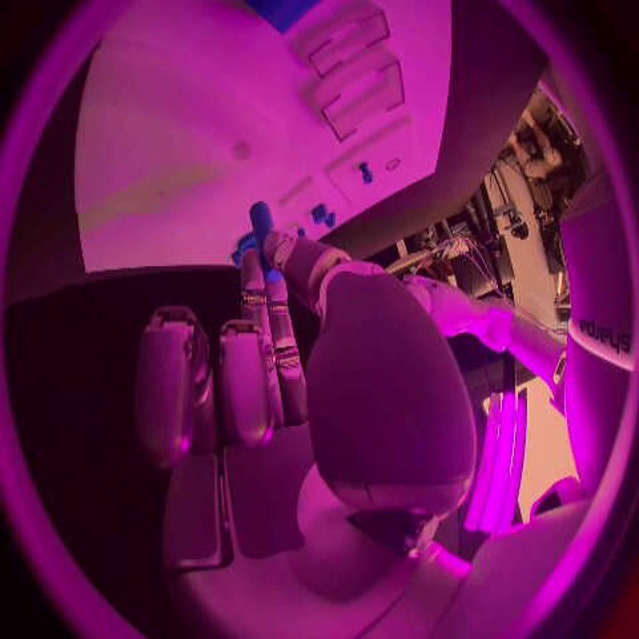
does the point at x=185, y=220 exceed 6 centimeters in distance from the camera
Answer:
yes
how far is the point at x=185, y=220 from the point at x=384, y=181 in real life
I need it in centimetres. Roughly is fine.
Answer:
28 centimeters
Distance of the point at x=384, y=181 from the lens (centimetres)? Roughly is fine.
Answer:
24 centimeters
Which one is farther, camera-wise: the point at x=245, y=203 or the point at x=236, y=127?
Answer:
the point at x=245, y=203
